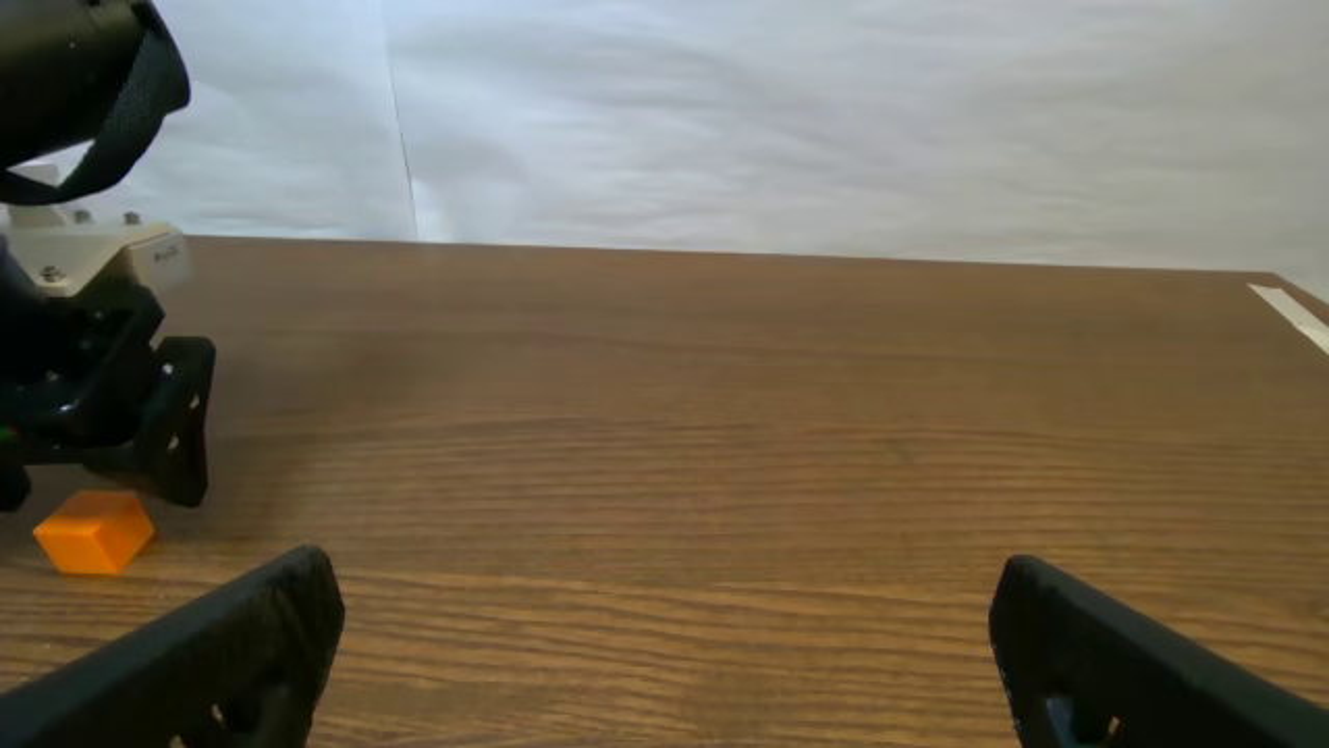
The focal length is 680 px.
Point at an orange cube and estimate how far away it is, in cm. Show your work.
Location: (94, 532)
Edge pixels: (70, 499), (126, 566)
Apparent span = √((126 - 70)² + (566 - 499)²) = 87 px
Real span ≈ 3.9 cm
Distance = focal length · real span / apparent span = 680 · 3.9 / 87 = 30.5 cm
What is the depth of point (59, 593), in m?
0.296
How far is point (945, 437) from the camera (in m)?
0.411
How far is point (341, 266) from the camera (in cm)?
58.3
